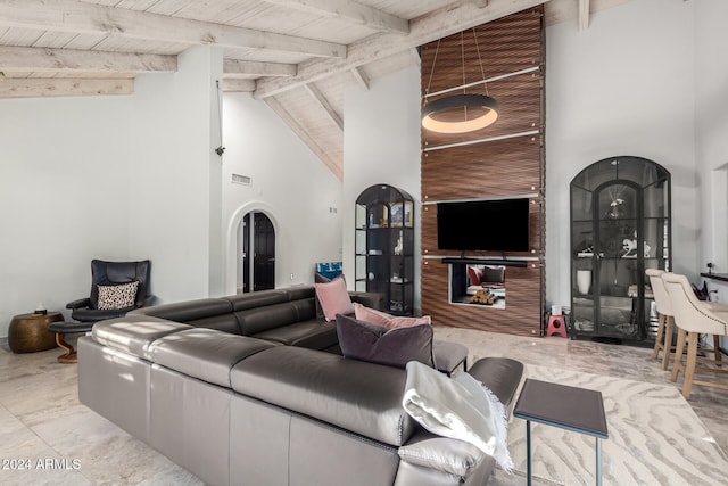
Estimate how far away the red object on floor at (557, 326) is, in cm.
496.5
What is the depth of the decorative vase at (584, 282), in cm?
475.0
